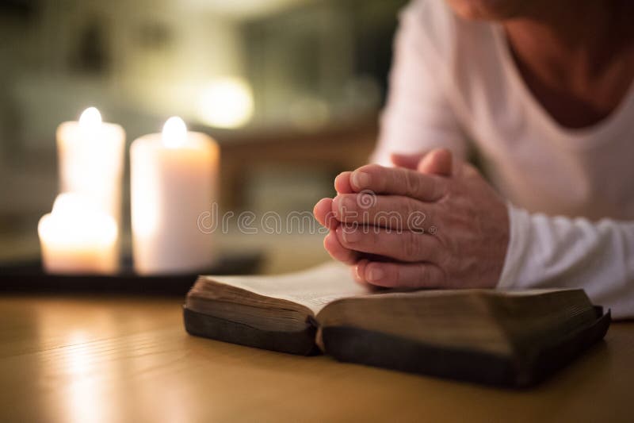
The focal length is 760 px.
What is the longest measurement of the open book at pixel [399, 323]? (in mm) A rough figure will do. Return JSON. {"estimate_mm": 218}
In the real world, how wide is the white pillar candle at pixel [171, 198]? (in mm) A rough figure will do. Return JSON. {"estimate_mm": 69}
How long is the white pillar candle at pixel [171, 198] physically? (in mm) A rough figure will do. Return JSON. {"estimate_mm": 132}
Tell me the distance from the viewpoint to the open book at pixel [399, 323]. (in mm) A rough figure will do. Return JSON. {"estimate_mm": 390}
